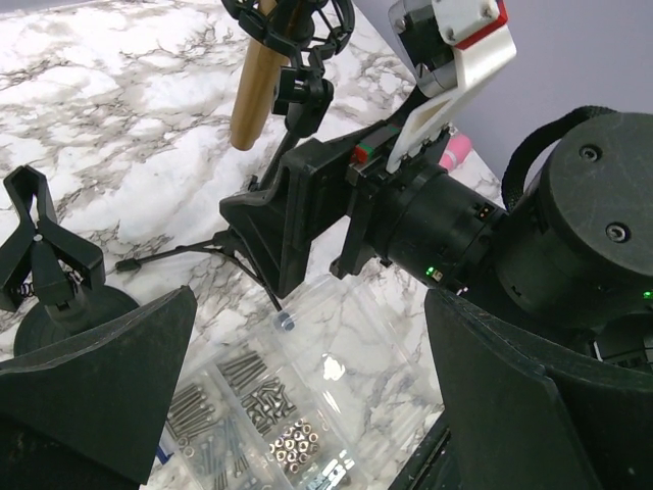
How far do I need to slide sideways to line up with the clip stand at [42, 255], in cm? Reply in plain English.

Measured left/right from the fingertips, the clip stand at [42, 255] sits 13.6 cm left.

